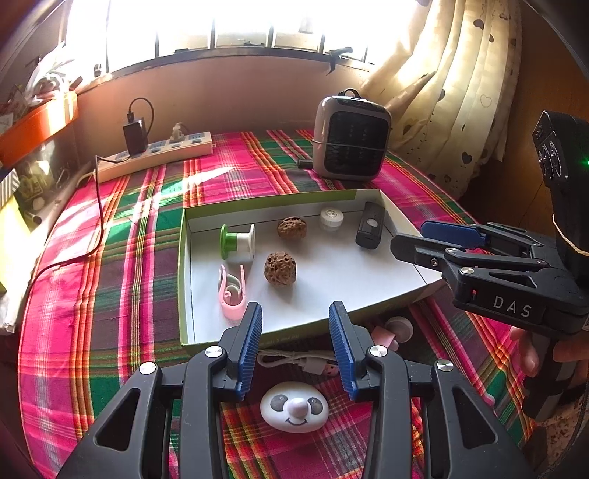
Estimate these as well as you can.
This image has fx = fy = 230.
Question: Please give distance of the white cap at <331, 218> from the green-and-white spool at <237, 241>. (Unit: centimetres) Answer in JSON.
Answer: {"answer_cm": 10.7}

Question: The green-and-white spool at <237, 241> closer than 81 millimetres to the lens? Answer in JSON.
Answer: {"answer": false}

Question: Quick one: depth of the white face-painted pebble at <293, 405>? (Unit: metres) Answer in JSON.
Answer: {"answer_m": 0.115}

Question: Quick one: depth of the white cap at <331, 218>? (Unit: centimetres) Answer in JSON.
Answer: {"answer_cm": 24.7}

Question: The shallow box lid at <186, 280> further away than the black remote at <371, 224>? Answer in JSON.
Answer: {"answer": false}

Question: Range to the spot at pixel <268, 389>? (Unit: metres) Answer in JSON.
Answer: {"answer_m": 0.141}

